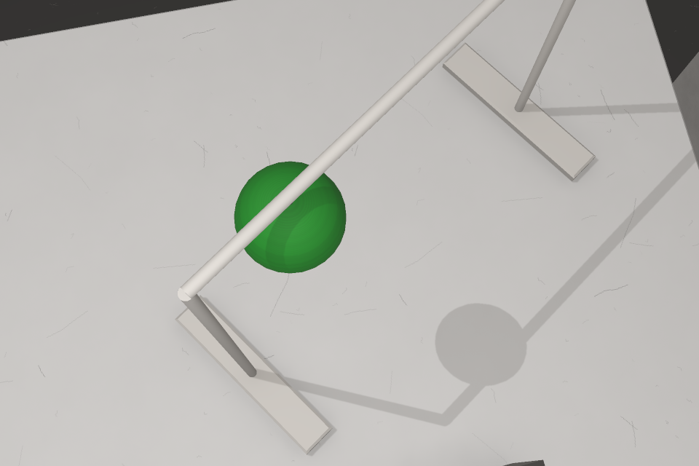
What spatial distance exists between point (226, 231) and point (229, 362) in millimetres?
119

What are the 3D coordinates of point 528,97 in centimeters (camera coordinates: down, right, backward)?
(-11.9, 15.6, -80.0)

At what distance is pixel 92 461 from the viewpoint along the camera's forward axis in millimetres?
760

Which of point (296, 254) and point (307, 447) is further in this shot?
point (307, 447)

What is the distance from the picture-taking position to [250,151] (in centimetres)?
83.3

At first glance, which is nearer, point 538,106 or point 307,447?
point 307,447

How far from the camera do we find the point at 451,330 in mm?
791

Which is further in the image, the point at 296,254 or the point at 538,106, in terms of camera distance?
the point at 538,106

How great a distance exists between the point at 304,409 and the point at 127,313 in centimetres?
17.7

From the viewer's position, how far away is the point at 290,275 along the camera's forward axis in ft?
2.634

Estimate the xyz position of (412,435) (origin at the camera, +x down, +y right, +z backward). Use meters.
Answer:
(0.170, 0.053, -0.767)

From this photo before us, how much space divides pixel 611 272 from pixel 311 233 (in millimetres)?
418

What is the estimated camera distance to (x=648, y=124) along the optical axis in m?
0.842

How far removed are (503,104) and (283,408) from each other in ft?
1.100

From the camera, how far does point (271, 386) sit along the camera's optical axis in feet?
2.512

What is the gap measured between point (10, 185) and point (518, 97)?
46.7 centimetres

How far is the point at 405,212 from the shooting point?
819mm

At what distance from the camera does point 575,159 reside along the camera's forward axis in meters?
0.820

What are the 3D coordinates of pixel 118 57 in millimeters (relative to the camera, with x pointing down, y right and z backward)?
(-164, -216, -856)

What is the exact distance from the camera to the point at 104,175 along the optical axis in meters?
0.826

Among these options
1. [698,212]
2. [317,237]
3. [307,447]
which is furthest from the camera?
[698,212]

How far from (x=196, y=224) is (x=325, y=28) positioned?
0.225 m

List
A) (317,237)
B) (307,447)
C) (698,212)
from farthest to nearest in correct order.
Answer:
(698,212) > (307,447) > (317,237)
